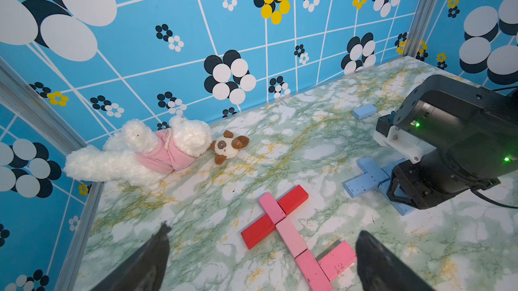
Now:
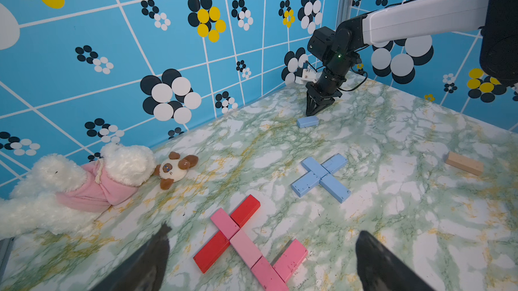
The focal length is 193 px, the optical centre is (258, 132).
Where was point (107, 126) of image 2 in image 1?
[174, 99]
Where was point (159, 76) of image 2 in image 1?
[221, 57]
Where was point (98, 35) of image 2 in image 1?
[174, 14]
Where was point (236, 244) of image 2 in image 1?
[281, 230]
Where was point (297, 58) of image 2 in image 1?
[362, 45]
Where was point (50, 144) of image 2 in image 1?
[131, 109]
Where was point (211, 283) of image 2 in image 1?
[255, 261]
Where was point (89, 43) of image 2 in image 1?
[167, 22]
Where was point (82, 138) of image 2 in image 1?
[154, 108]
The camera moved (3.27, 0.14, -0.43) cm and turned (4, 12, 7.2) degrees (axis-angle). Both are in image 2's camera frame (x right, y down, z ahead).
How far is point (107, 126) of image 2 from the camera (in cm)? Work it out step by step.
In image 1: (174, 99)
Lens distortion: small
With the camera's turn undone = (174, 99) rotated by (-4, -12, -7.2) degrees = (118, 124)
Parallax in x = 118 - 107 = 11 px
Pixels from centre = 118 - 258 = -140 px
Depth = (focal length × move right - pixels from centre × move ahead) / parallax = (193 × 3.27 - (-140) × (-0.43)) / 11 = (631.11 - 60.2) / 11 = 570.91 / 11 = 51.9 cm
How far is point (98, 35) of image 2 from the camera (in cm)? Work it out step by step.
In image 1: (174, 14)
Lens distortion: small, but non-square pixels can throw off triangulation
Depth by eye ≈ 43.1 cm
